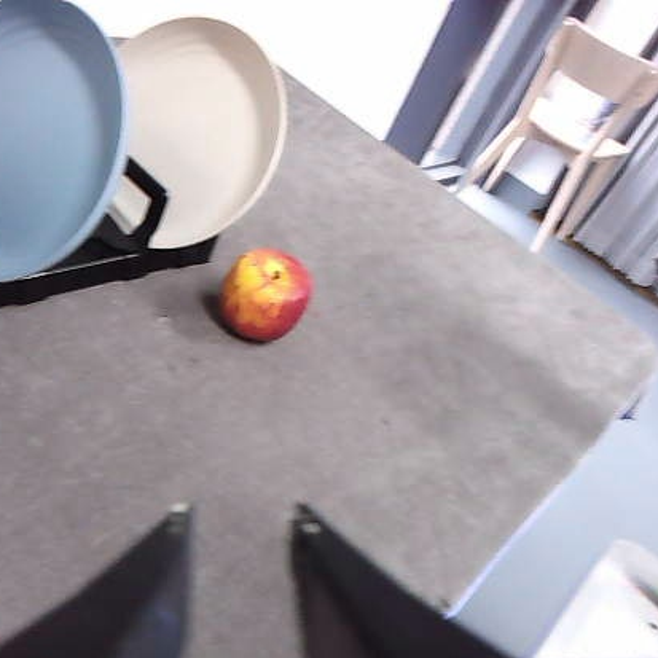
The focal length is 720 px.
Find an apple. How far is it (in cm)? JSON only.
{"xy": [268, 287], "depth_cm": 56.3}
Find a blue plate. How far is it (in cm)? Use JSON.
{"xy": [37, 67], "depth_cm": 51.0}
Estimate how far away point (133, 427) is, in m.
0.483
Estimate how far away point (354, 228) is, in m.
0.821
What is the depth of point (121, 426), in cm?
47.9
